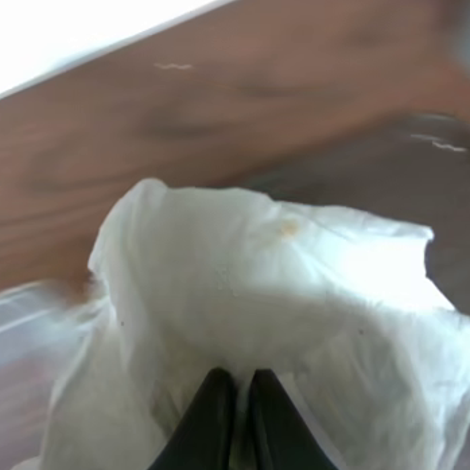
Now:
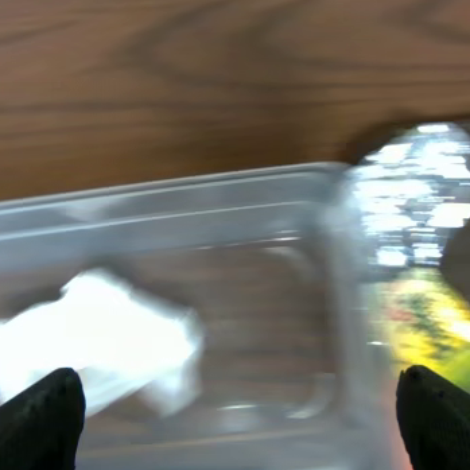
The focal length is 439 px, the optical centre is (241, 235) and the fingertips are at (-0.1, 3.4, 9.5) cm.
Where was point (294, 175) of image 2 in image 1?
[4, 302]
